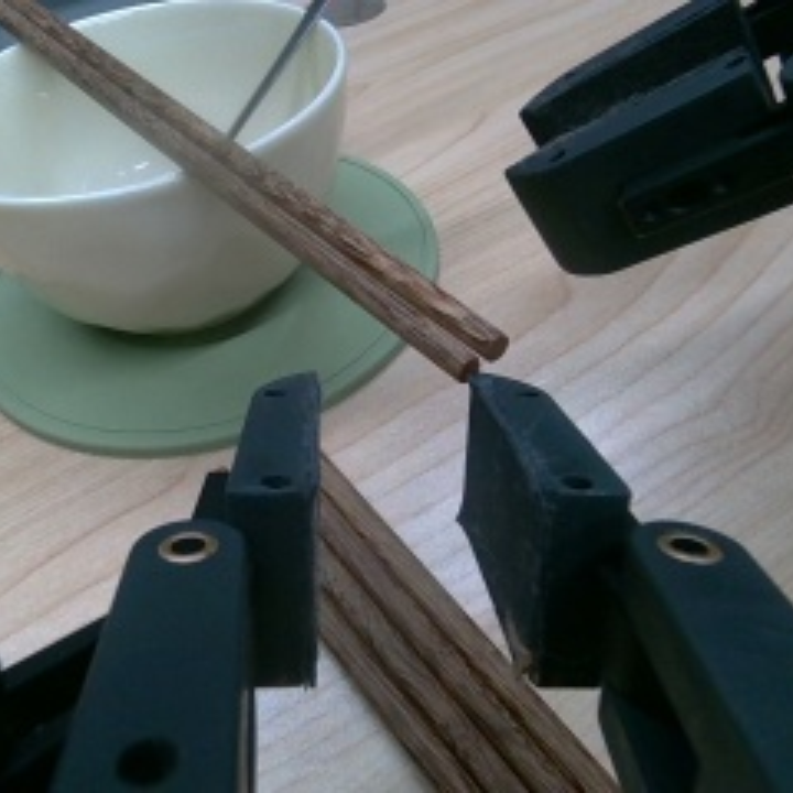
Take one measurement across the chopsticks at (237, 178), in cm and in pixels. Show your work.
Physical size ≈ 1.1 cm
Endpoints: (221, 200), (255, 155)
Size in the image = √((255 - 221)² + (200 - 155)²) = 56 px
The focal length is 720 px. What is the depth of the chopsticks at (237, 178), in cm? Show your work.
Depth = focal length × physical size / size in the image = 720 × 1.1 / 56 = 14.1 cm
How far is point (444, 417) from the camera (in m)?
0.194
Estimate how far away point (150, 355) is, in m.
0.219
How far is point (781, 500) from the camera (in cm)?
16.4
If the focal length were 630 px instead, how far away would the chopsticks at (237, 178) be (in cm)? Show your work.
Depth = focal length × physical size / size in the image = 630 × 1.1 / 56 = 12.4 cm
